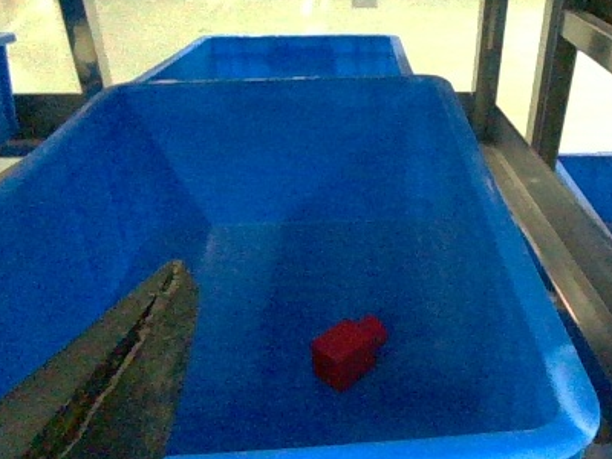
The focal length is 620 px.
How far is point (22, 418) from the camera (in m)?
0.07
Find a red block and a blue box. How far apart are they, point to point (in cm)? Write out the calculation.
Red block: pixel (351, 351), depth ≈ 45.7 cm
Blue box: pixel (51, 253), depth ≈ 44.7 cm
Difference in the image plane ≈ 23.0 cm
Depth difference = 45.7 - 44.7 = 1.0 cm
Distance = sqrt(difference in the image plane^2 + depth difference^2) = sqrt(23.0^2 + 1.0^2) = 23.0 cm
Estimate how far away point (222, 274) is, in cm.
59.3
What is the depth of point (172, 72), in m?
0.81
